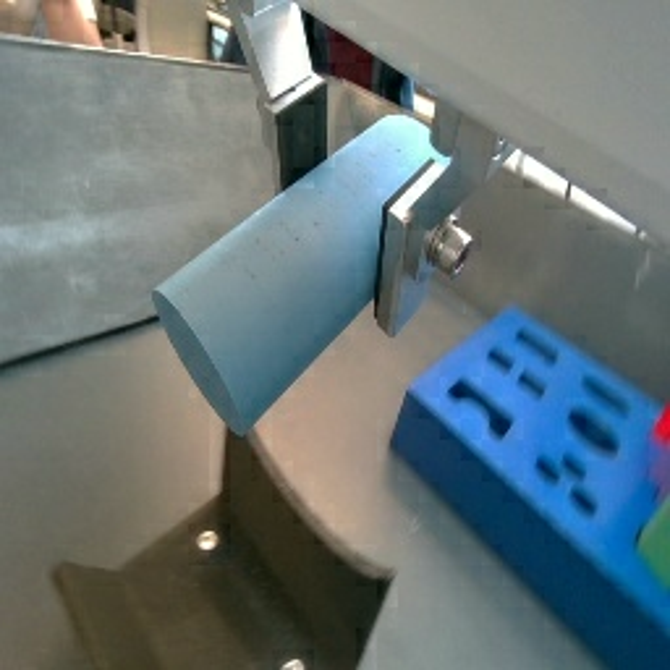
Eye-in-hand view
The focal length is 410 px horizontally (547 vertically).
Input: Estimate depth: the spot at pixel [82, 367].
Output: Close to 329 mm.
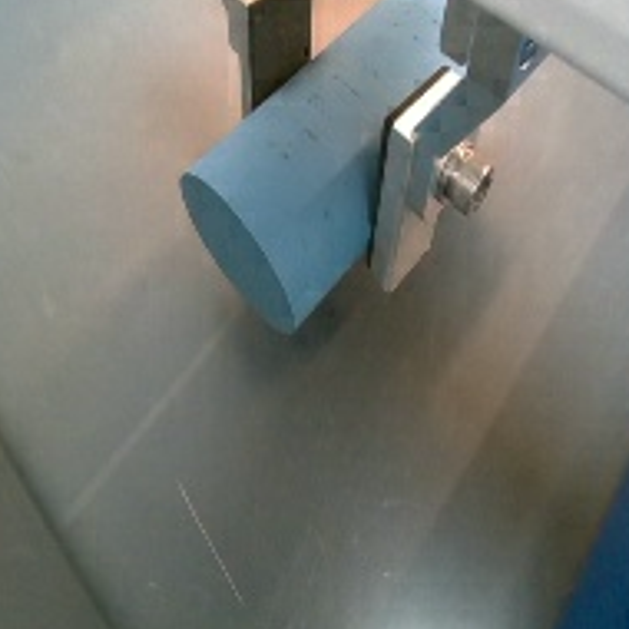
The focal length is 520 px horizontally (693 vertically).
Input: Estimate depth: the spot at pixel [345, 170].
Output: Close to 132 mm.
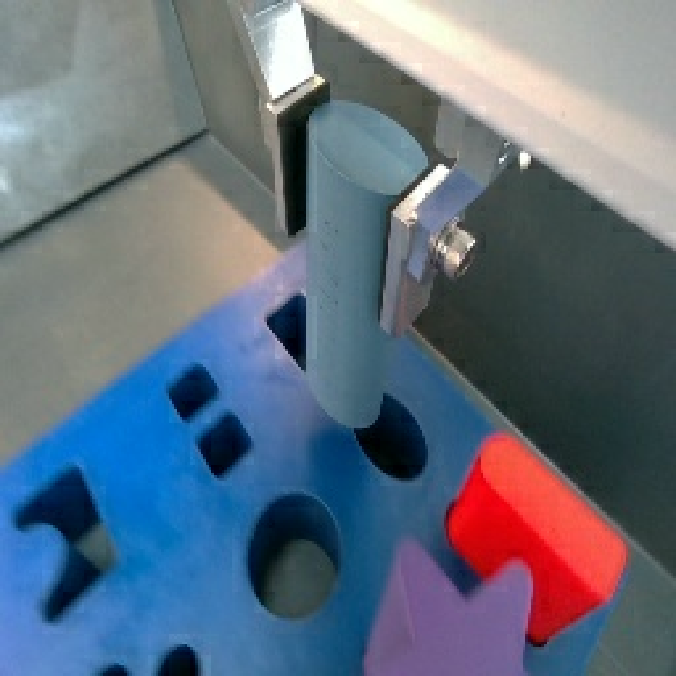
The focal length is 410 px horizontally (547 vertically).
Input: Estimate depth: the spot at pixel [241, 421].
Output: Close to 221 mm.
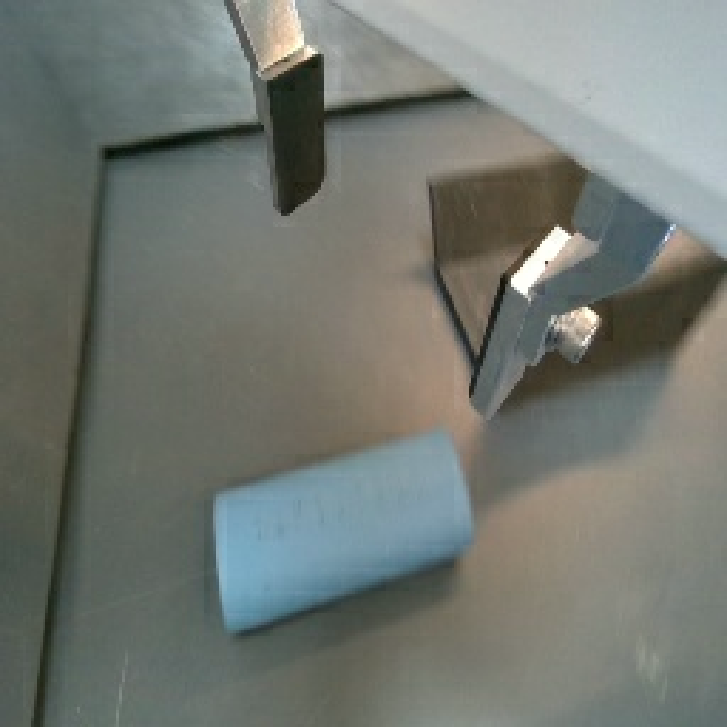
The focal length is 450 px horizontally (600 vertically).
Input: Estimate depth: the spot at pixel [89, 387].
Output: Close to 232 mm.
